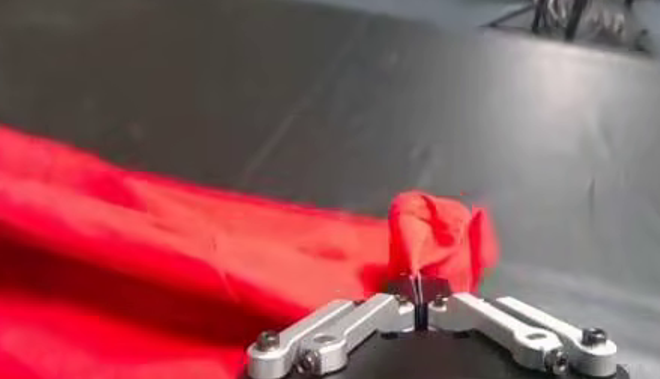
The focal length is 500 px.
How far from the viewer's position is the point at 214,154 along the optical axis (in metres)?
0.388

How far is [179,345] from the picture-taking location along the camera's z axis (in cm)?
25.7

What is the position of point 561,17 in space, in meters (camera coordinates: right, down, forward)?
(1.104, -0.822, 2.209)

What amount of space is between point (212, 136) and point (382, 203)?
15.3cm

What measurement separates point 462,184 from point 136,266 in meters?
0.219

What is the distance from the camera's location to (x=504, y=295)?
282 mm

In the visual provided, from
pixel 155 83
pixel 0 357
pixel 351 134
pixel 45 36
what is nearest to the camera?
pixel 0 357

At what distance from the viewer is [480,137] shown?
0.399 metres

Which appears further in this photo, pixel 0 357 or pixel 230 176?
pixel 230 176

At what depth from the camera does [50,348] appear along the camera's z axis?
0.257 m

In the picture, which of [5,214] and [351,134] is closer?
[5,214]

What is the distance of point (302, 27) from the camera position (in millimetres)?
557

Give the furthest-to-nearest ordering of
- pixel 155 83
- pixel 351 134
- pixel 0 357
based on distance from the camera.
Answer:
1. pixel 155 83
2. pixel 351 134
3. pixel 0 357

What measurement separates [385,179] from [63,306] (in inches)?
8.21

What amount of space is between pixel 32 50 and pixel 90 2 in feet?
0.408

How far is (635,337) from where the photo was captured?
10.13 inches

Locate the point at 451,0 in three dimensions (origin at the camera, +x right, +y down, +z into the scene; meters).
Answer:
(0.711, -1.103, 2.781)

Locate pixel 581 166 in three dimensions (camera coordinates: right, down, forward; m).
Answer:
(0.197, -0.018, 0.367)

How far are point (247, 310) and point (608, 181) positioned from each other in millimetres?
277

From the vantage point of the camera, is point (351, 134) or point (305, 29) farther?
point (305, 29)

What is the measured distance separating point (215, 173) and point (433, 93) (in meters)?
0.210

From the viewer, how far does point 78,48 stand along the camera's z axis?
518mm

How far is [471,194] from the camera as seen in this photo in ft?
1.139
